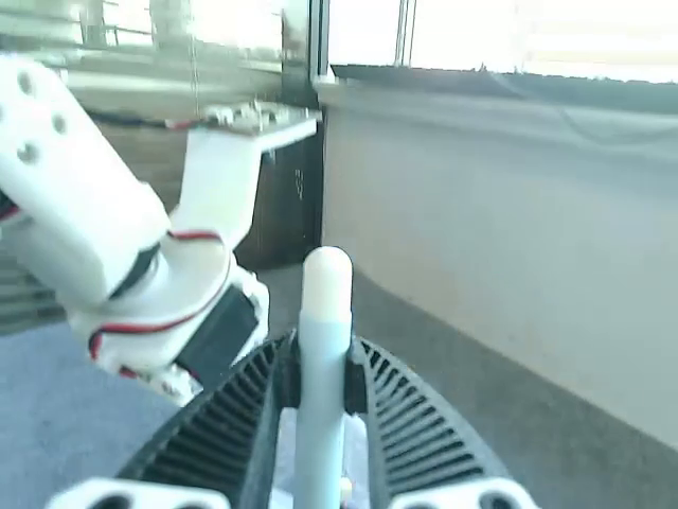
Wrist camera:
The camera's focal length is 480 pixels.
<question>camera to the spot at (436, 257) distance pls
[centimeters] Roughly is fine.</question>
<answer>about 65 centimeters</answer>
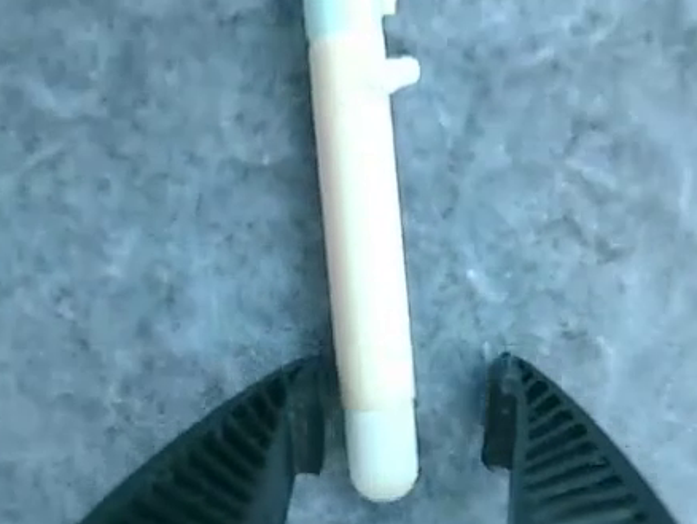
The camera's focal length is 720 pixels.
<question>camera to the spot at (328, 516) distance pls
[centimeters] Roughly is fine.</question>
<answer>about 12 centimeters</answer>
